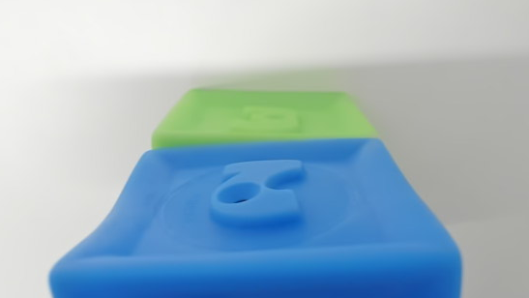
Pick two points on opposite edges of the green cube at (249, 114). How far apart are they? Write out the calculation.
Real size ≈ 5.8 cm
Endpoints: (163, 119), (358, 109)
Size in pixels = √((358 − 163)² + (119 − 109)²) = 195 px
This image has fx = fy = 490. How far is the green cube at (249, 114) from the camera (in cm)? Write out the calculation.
Depth = focal length × real size ÷ size in pixels = 490 × 5.8 ÷ 195 = 14.6 cm
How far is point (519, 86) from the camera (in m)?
0.160
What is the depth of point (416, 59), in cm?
15.8
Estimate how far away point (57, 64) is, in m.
0.159
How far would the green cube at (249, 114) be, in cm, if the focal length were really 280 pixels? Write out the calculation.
Depth = focal length × real size ÷ size in pixels = 280 × 5.8 ÷ 195 = 8.3 cm
